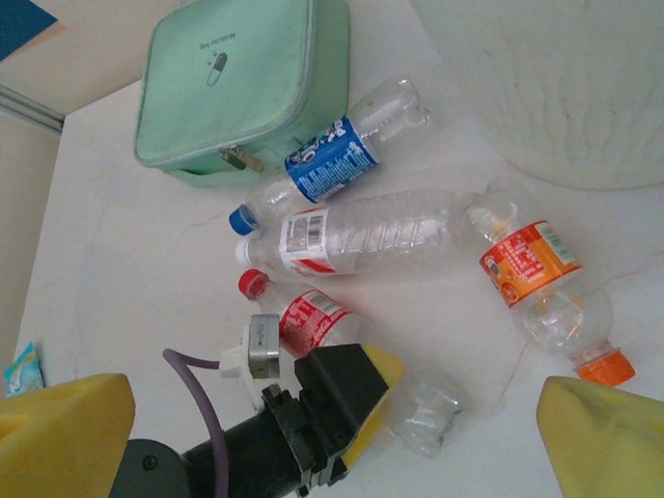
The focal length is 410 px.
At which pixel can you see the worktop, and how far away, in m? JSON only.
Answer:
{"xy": [136, 281], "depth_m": 0.575}

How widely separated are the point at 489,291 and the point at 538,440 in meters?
0.115

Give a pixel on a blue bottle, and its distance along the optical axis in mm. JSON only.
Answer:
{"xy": [330, 160], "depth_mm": 383}

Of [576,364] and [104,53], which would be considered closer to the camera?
[576,364]

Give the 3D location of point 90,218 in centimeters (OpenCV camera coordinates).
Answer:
(-40.1, -5.1, 67.8)

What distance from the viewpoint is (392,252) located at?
339 mm

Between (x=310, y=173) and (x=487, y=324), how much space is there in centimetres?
20.7

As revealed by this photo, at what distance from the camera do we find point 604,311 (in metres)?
0.267

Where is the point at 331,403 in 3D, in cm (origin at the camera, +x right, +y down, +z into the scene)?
(0.1, 9.8, 25.8)

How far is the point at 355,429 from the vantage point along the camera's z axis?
245 millimetres

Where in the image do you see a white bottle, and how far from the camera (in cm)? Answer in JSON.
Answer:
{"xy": [363, 239], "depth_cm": 34.4}

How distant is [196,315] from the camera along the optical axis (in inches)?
19.67

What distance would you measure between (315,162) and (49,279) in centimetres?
58.3

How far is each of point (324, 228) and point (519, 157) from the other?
0.166 m

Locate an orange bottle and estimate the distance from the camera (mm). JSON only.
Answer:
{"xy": [524, 265], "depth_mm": 275}

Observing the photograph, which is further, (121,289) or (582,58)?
(121,289)

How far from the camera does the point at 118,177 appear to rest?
663 millimetres

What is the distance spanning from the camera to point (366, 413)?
0.251 metres

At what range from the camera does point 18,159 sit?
2.630 ft

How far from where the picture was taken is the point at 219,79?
1.464 feet

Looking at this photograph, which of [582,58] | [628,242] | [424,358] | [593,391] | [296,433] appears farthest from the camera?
[424,358]
